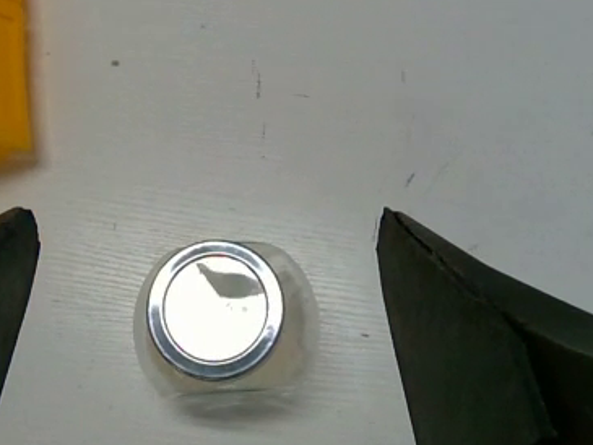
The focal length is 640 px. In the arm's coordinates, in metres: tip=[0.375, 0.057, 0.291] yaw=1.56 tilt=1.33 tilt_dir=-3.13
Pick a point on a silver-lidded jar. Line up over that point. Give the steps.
Silver-lidded jar: pixel (226, 315)
Where the gripper would land: (248, 340)
Error right in the picture ~ -0.010 m
Error up in the picture ~ 0.011 m
Picture right, in the arm's axes = (cos(yaw), sin(yaw)) = (cos(1.56), sin(1.56)) = (0.011, 1.000)
Picture up, in the arm's axes = (-sin(yaw), cos(yaw)) = (-1.000, 0.011)
Move = error right * picture right + error up * picture up = -0.010 * (0.011, 1.000) + 0.011 * (-1.000, 0.011) = (-0.011, -0.010) m
New position = tip + move = (0.375, 0.057) + (-0.011, -0.010) = (0.364, 0.047) m
Length of the move = sqrt((-0.011)**2 + (-0.010)**2) = 0.015 m
Lined up to begin with (within 0.02 m)? 0.015 < 0.02, so yes
